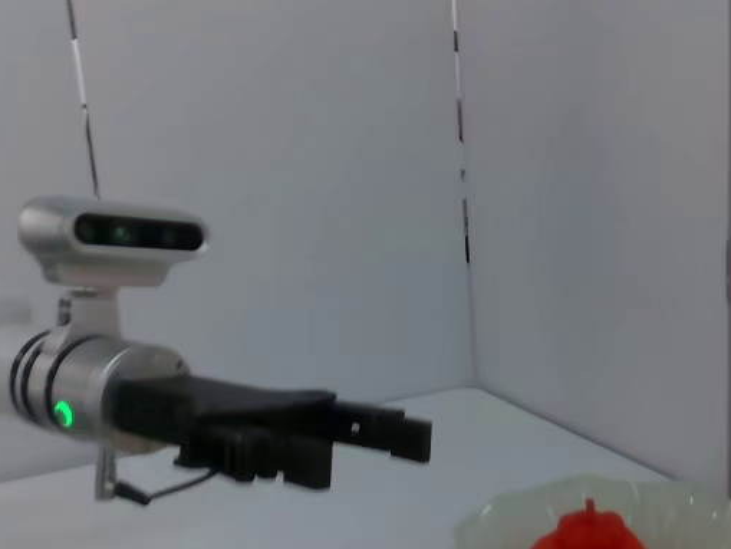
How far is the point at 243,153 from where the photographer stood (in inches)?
36.05

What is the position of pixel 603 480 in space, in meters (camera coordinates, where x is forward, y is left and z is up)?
(0.608, -0.168, -0.145)

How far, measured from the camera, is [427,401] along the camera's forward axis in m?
1.003

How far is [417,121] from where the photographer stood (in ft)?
3.207

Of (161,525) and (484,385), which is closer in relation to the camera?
(161,525)

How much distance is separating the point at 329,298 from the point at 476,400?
8.14 inches

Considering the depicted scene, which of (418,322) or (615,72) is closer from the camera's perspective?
(615,72)

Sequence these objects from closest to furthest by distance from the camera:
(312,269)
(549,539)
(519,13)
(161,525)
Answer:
(549,539) < (161,525) < (519,13) < (312,269)

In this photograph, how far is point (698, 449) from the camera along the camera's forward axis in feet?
2.325

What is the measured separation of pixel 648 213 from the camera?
28.53 inches

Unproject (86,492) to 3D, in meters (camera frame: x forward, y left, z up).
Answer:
(0.808, 0.254, -0.199)

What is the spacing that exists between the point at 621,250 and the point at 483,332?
0.936ft

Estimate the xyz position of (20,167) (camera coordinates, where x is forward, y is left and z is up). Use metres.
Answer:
(0.847, 0.327, 0.101)

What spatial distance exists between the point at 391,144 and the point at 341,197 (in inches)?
3.26

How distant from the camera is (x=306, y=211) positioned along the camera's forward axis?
3.116ft

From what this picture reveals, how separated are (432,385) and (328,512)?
33.6 centimetres

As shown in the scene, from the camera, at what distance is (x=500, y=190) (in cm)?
94.0

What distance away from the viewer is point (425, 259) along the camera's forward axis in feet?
3.308

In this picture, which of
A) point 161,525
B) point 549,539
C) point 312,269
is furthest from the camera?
point 312,269

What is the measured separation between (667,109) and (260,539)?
1.529 feet

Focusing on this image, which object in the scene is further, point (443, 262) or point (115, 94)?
point (443, 262)

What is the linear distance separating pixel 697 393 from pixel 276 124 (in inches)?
19.52

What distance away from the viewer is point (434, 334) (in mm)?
1026
